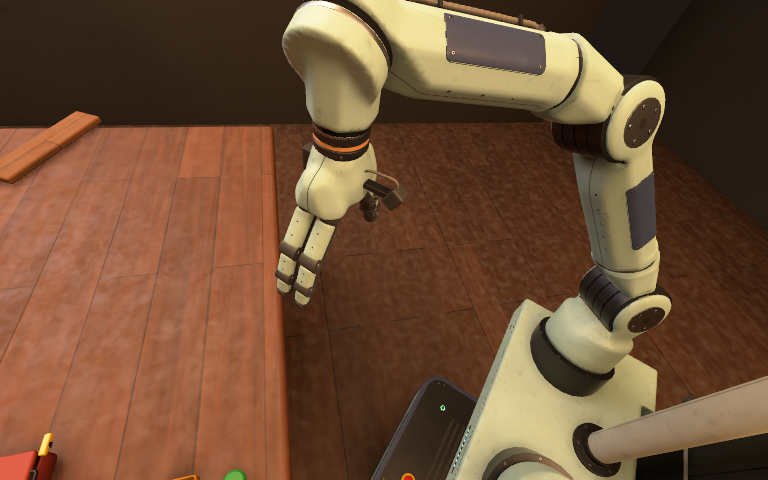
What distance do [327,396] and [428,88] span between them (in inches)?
58.08

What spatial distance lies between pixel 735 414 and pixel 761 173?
3519 mm

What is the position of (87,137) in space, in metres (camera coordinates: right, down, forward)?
(-1.015, -0.351, 1.168)

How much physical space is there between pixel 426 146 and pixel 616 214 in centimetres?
241.1

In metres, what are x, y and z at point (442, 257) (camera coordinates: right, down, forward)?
(0.357, 0.107, 2.080)

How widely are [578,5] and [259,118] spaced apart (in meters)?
2.52

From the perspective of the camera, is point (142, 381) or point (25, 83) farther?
point (25, 83)

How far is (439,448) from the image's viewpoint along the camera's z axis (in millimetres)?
1197

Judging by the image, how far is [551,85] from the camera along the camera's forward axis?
1.138 feet

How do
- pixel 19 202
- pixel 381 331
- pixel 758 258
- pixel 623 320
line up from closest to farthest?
pixel 623 320 < pixel 19 202 < pixel 381 331 < pixel 758 258

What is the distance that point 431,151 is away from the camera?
2760mm

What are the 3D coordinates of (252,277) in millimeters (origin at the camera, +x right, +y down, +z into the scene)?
(-353, 101, 915)

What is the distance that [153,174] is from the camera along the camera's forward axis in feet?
3.62

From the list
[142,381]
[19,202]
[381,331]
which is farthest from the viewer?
[381,331]

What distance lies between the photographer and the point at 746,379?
1.83 m

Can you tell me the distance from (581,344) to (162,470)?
2.741 feet

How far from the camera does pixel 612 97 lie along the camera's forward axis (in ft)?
1.24

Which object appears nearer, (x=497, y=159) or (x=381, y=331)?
(x=381, y=331)

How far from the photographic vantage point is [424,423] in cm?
124.3

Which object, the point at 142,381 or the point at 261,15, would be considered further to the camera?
the point at 261,15

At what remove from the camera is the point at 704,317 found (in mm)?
2063

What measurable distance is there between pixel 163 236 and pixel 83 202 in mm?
278

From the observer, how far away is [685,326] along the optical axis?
6.565 ft
